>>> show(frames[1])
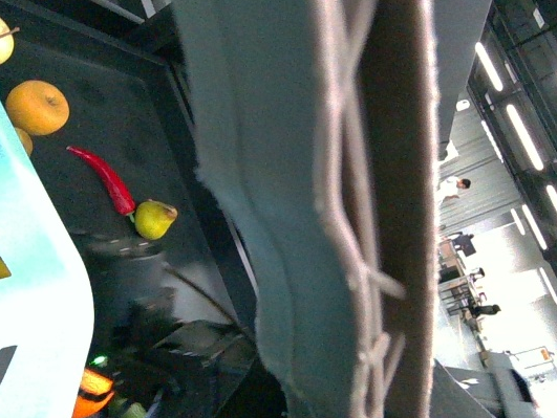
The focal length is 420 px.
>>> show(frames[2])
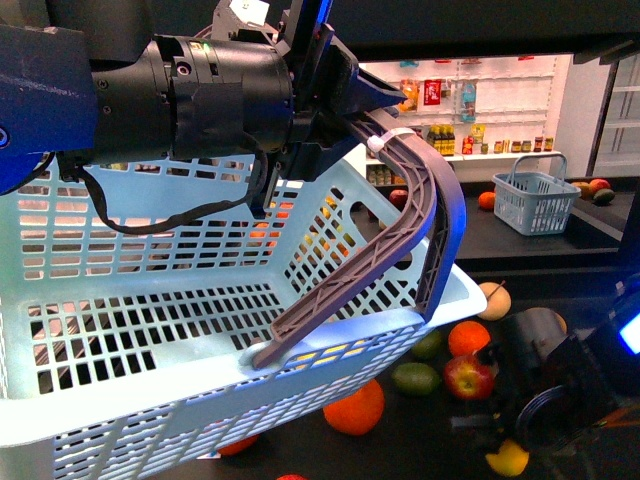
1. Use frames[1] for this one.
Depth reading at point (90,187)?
68.6 cm
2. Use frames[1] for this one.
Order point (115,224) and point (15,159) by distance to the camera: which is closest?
point (15,159)
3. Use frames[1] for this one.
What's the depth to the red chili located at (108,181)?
70.2 cm
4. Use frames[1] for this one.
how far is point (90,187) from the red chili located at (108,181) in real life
2.9 cm
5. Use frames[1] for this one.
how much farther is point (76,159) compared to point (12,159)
48.1 cm
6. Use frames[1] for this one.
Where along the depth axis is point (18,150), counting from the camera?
20.1 cm
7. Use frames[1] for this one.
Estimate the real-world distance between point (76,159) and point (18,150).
52.2 cm
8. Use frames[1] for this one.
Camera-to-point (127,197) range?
71.3 cm
